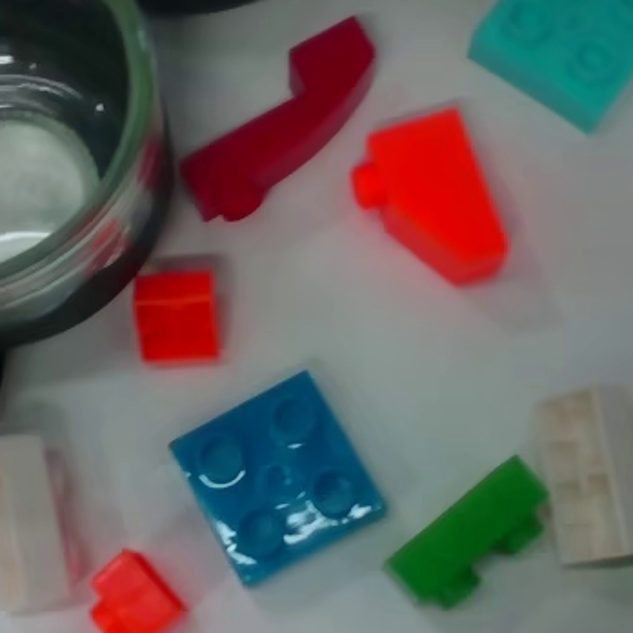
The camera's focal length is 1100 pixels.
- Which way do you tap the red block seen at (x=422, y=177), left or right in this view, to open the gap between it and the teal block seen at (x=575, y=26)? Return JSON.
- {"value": "left"}
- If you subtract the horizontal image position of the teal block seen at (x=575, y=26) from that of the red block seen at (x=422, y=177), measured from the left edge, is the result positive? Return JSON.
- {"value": "no"}
